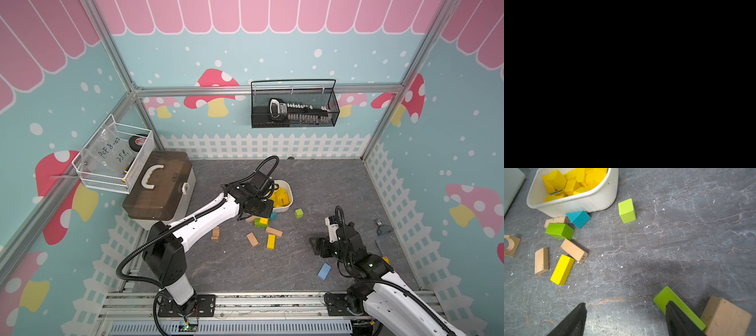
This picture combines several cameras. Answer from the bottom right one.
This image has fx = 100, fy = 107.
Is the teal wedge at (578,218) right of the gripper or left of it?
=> left
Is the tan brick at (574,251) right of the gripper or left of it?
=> left
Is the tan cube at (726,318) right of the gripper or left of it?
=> right
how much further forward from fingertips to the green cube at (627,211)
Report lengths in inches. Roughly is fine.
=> about 6 inches
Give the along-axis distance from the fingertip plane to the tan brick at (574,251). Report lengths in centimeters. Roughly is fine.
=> about 14 centimeters
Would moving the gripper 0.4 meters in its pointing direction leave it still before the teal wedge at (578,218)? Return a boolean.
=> false
